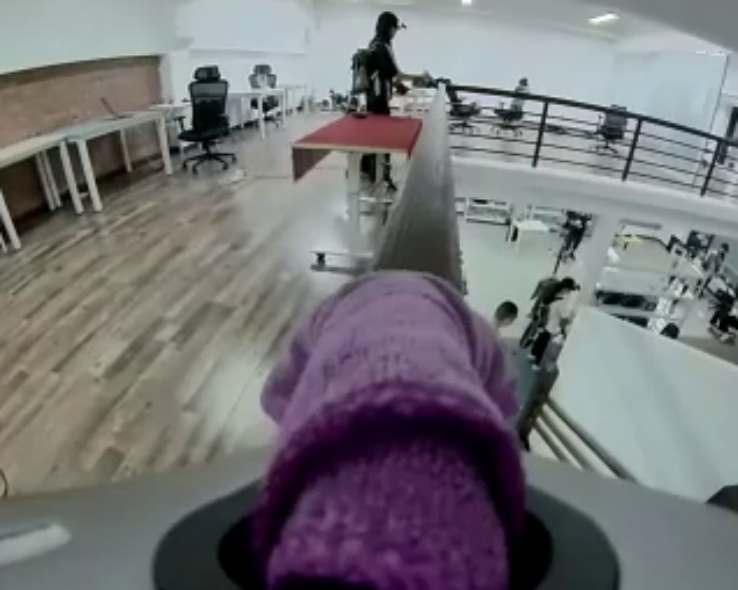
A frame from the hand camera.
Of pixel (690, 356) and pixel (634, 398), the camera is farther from pixel (634, 398).
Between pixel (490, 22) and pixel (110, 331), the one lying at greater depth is pixel (490, 22).
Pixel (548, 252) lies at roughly twenty-three feet from the camera.
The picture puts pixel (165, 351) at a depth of five feet.
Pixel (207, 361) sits five feet from the camera.
